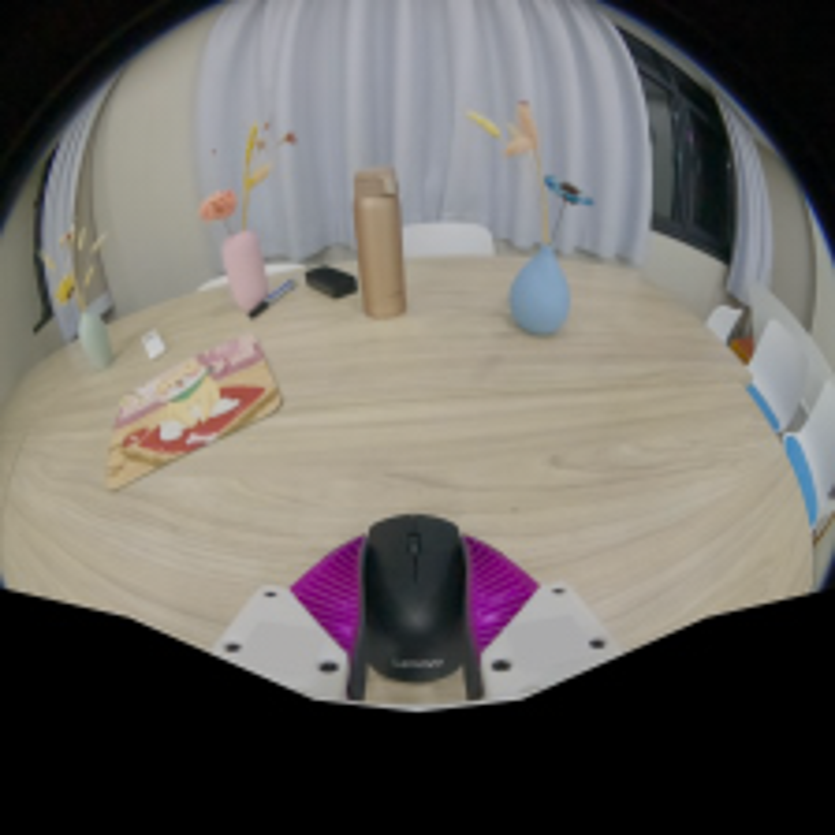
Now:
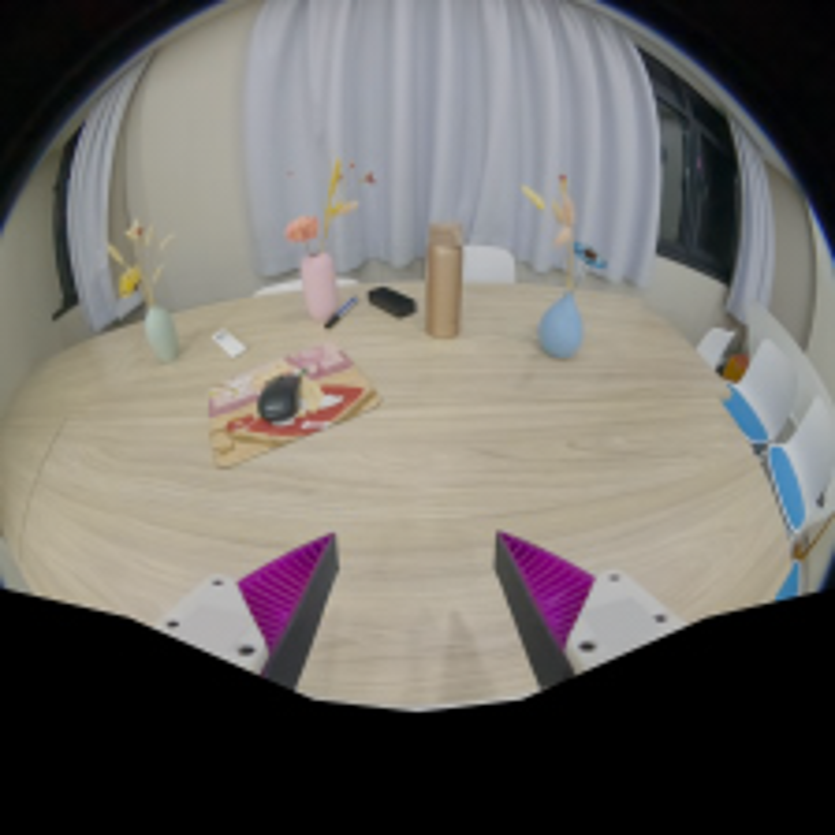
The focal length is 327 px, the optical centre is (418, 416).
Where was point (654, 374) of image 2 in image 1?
[664, 355]
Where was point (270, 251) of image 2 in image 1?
hidden
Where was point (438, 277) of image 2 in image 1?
[367, 238]
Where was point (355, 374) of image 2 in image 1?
[262, 370]
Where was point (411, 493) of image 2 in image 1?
[292, 543]
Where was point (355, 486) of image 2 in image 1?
[225, 527]
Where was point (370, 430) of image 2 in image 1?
[259, 445]
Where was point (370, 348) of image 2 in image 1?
[291, 336]
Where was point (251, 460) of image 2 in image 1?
[134, 483]
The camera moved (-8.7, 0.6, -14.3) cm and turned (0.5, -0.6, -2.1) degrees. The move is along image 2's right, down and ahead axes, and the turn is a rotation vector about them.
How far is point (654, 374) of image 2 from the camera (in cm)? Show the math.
Match in image 1: (664, 355)
Lens distortion: too large to triangulate
Depth ≈ 55.4 cm
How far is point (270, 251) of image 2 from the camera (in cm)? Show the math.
Match in image 1: hidden, so can't triangulate
Depth ≈ 103.2 cm
